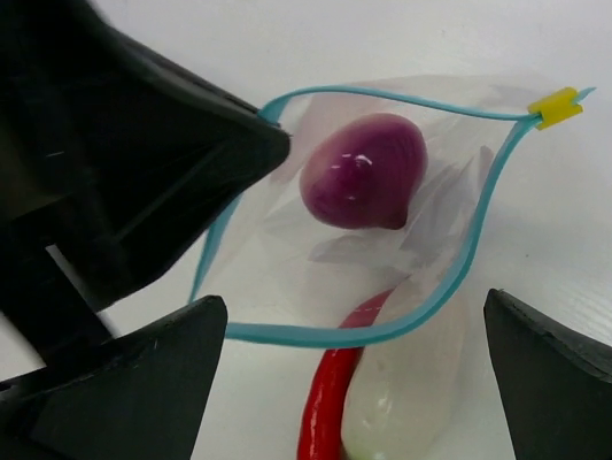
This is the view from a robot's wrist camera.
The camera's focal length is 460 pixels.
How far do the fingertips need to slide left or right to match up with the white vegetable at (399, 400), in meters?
0.022 metres right.
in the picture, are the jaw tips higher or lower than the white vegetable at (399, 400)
Higher.
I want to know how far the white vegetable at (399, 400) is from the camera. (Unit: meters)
0.259 metres.
